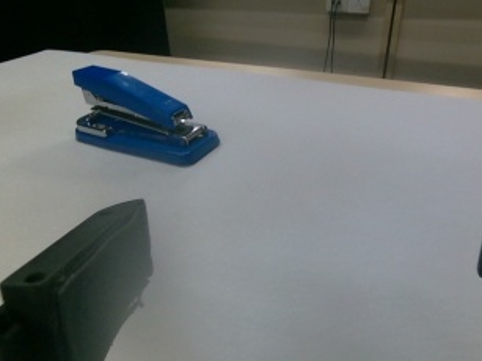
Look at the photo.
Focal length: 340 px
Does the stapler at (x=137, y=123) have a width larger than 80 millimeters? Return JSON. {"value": false}
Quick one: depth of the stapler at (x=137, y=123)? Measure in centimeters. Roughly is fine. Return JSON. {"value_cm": 28}
